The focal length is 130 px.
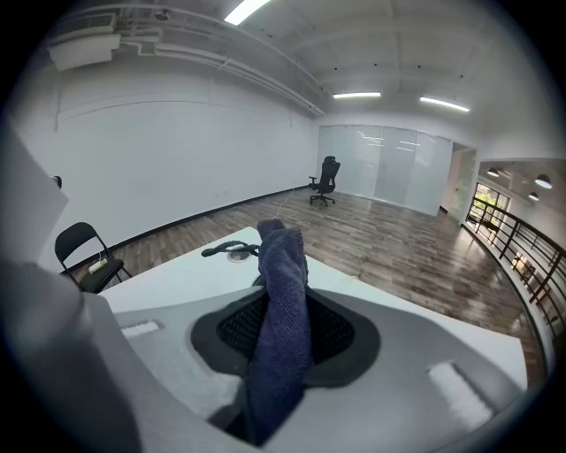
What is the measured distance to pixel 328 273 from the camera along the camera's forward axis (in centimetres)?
26.1

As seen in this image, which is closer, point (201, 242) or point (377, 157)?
point (201, 242)

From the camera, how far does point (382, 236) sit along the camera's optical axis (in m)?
1.761

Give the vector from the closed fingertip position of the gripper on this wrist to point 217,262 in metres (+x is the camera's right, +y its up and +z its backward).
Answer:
(-0.151, -0.032, -0.170)

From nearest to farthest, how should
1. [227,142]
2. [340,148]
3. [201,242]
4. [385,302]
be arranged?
[385,302]
[201,242]
[227,142]
[340,148]

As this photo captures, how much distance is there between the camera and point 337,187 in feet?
13.661

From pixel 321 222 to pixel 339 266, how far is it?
0.998 meters

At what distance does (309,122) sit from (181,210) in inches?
168.18

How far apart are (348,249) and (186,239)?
2.171 meters

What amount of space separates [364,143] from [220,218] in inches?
164.95

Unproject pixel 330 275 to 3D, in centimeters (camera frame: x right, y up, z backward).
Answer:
(8.8, -10.4, -25.7)

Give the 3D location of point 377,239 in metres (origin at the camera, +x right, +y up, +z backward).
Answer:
(1.287, -0.212, -1.703)

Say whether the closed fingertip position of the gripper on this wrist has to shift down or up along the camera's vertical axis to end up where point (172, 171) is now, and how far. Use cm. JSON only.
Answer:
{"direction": "up", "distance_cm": 91.2}

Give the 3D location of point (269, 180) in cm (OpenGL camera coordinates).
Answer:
(-44.9, 112.1, -326.3)

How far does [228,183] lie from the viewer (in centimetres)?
251.6

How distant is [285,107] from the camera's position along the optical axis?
2803 millimetres

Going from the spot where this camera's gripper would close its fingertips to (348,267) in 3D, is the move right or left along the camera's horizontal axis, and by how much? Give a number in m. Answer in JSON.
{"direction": "right", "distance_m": 0.628}

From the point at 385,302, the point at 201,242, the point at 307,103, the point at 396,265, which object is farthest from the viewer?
the point at 307,103

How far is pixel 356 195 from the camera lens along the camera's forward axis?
384.5 cm

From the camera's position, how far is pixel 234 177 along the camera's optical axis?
257.4 cm

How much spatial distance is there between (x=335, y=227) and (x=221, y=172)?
229.4 centimetres

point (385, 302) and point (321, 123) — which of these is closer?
point (385, 302)

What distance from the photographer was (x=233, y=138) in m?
2.258

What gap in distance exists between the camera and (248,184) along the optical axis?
2.864m

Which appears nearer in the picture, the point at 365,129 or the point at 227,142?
the point at 227,142

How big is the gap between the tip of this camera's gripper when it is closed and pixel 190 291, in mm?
205

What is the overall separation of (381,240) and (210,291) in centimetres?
209.8
